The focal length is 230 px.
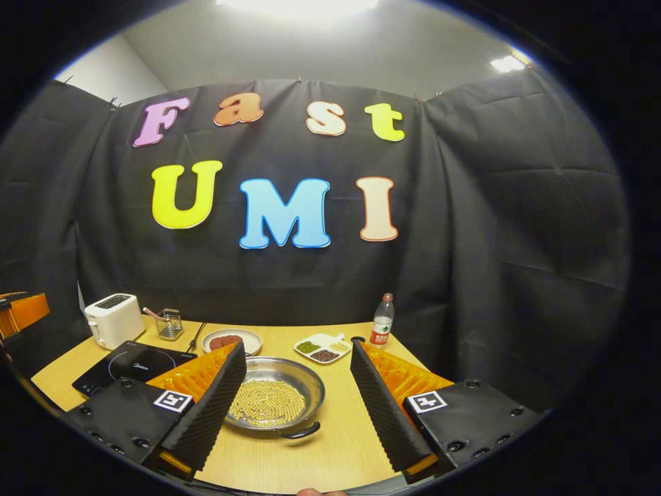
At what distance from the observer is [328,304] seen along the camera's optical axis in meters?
0.884

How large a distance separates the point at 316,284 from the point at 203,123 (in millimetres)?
931

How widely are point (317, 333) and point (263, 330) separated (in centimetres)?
21.0

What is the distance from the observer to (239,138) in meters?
0.737

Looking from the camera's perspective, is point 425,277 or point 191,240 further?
point 425,277

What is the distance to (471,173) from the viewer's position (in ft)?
2.498

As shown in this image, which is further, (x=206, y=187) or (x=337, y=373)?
(x=206, y=187)

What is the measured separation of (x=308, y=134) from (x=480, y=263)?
911 mm

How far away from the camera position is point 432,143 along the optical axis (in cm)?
88.7

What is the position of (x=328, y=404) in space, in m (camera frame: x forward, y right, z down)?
(0.394, 0.012, 0.411)

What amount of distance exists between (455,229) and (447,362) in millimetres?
670

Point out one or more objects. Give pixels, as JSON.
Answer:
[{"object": "counter", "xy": [334, 441]}]

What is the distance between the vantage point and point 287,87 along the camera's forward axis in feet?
2.486

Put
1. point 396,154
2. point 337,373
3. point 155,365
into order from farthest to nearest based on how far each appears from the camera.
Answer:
1. point 396,154
2. point 337,373
3. point 155,365

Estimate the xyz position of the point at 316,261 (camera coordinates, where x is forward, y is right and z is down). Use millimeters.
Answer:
(858, -54, 60)

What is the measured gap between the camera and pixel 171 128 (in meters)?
0.649

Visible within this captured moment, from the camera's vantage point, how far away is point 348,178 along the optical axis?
853 mm

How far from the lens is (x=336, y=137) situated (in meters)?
0.826
